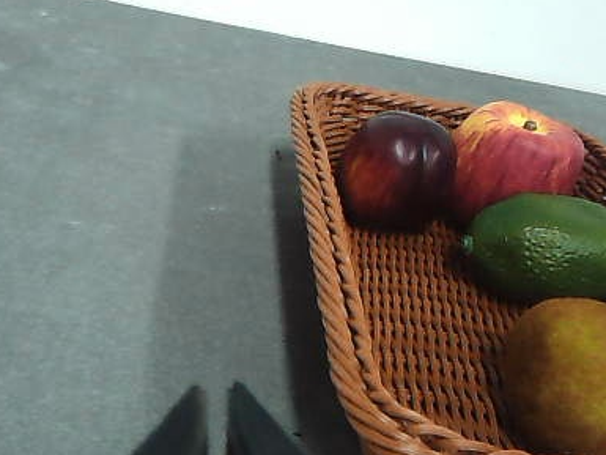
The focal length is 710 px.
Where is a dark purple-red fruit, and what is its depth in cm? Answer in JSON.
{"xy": [399, 166], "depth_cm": 36.6}
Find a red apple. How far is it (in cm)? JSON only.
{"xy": [515, 159], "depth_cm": 37.1}
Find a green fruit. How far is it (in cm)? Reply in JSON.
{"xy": [548, 246], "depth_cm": 33.3}
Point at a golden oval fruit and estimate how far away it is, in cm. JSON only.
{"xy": [592, 383], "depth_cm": 25.2}
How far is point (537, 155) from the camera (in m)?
0.369
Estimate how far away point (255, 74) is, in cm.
59.4
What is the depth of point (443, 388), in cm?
29.7
